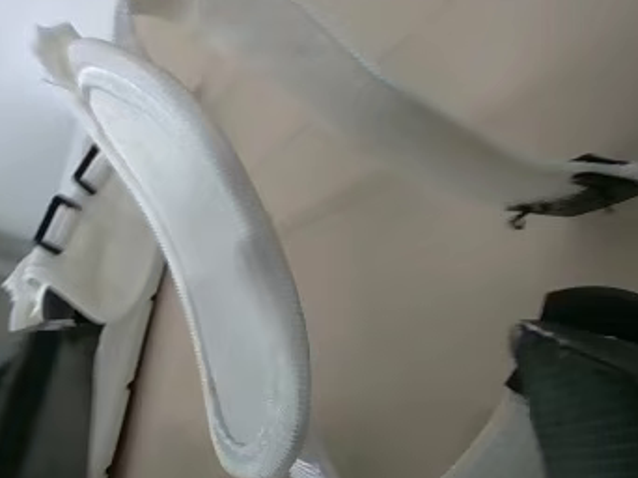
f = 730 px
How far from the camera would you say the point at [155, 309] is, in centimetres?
43.4 cm
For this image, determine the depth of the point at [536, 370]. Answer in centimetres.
9.4 cm
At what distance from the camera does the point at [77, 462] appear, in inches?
3.4 in
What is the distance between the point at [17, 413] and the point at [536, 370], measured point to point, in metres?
0.062 m
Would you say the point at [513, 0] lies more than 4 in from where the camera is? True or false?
True
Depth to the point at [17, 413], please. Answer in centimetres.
6.7 cm
